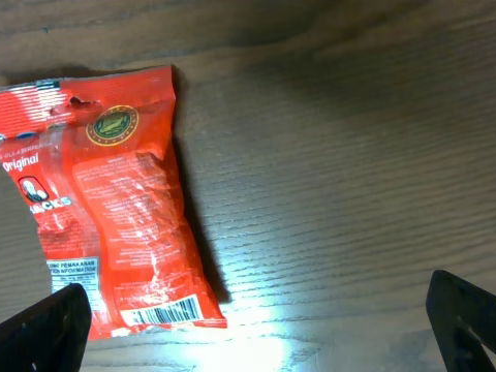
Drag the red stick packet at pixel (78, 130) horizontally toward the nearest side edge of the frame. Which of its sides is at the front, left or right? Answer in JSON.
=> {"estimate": "left"}
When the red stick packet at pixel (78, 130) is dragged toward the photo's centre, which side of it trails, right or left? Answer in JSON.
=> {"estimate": "left"}
